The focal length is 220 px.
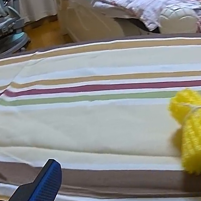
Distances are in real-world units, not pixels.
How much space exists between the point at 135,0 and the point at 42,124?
1.632ft

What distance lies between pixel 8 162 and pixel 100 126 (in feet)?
0.345

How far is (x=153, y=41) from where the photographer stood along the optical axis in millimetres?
346

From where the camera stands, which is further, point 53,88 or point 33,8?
point 33,8

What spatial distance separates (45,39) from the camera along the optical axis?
7.302ft

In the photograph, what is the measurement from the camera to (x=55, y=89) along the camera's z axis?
29.0 centimetres

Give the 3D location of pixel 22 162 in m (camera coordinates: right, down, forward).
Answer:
(-0.081, 0.061, 0.202)

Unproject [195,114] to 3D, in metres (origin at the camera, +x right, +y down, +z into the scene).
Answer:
(0.070, 0.011, 0.150)

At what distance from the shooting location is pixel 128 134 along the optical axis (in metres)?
0.206

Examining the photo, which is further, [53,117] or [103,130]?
[53,117]

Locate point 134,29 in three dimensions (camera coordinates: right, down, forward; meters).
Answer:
(0.099, -0.215, 0.624)

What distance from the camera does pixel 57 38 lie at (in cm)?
217.7

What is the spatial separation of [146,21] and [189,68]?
30.0 centimetres

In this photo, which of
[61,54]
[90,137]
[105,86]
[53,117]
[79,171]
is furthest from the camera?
[61,54]

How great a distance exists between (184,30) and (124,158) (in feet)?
1.232

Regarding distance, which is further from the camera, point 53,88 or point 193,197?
point 53,88

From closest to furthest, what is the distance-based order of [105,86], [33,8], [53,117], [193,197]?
[193,197]
[53,117]
[105,86]
[33,8]

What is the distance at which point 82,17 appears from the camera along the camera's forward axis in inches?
51.85

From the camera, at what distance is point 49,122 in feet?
0.791

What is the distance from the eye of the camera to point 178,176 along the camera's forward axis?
0.159 meters

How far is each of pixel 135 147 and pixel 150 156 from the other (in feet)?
0.055

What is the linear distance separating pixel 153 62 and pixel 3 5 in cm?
199.4

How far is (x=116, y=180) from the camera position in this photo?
169 millimetres
